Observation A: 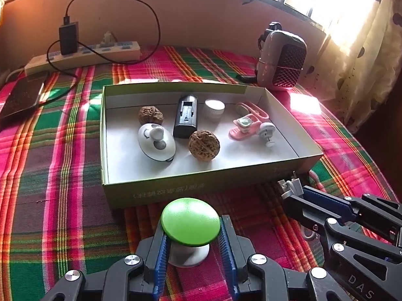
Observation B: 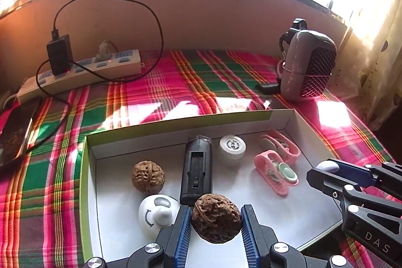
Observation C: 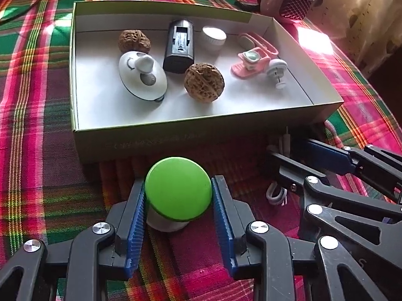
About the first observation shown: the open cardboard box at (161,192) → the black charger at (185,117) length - 3.9 in
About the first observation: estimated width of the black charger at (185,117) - 0.9 in
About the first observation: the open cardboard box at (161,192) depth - 6.1 in
